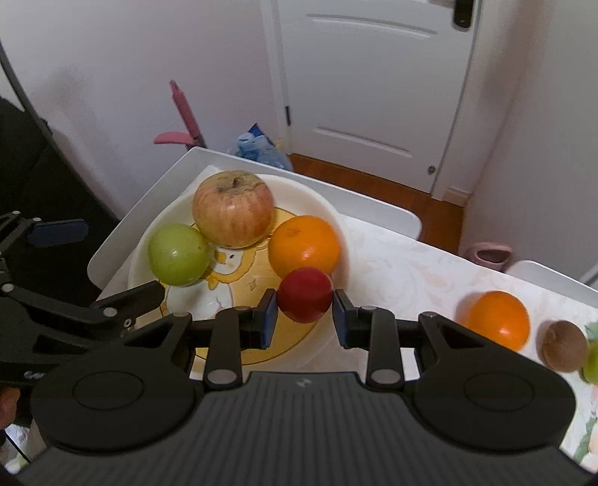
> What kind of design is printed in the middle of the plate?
It has a cartoon design with pale characters on a yellow background.
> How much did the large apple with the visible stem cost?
Can't tell from the photo
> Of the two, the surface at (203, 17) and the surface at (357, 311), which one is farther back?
The surface at (203, 17)
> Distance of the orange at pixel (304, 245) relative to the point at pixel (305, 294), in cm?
7.9 centimeters
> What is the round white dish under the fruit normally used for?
Holding or serving food
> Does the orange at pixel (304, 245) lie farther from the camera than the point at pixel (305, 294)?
Yes
